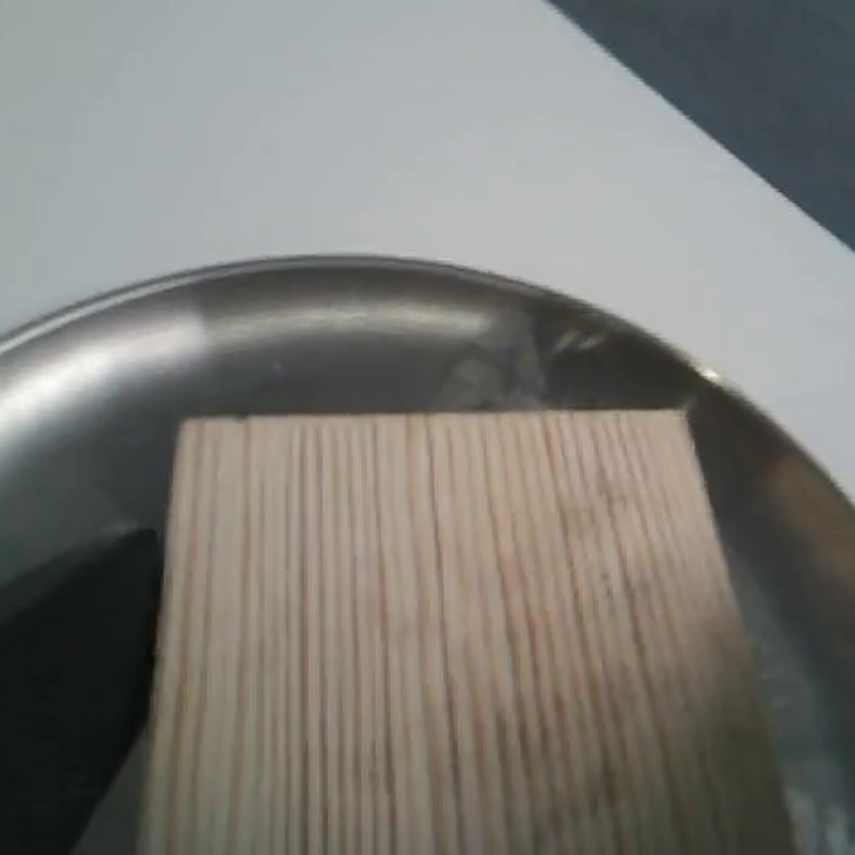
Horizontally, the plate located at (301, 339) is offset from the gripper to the left.
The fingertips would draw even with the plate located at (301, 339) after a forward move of 0.120 m.
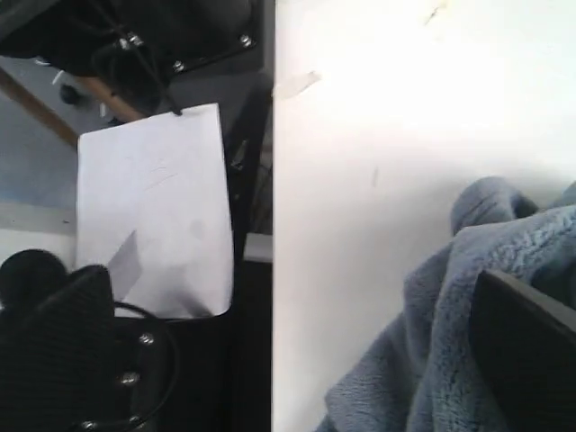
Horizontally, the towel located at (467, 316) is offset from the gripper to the right.
